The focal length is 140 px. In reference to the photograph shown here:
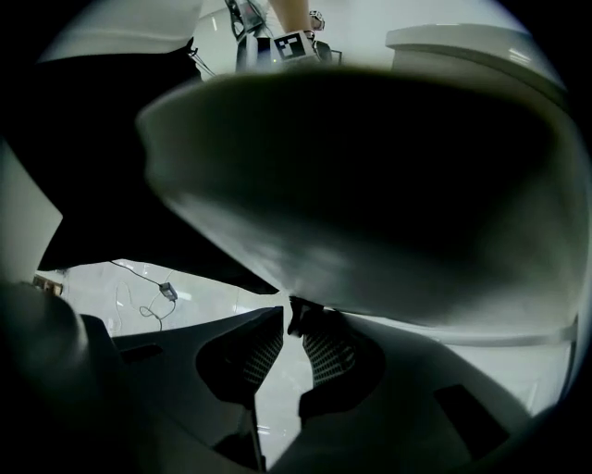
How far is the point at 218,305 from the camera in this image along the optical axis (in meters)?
0.659
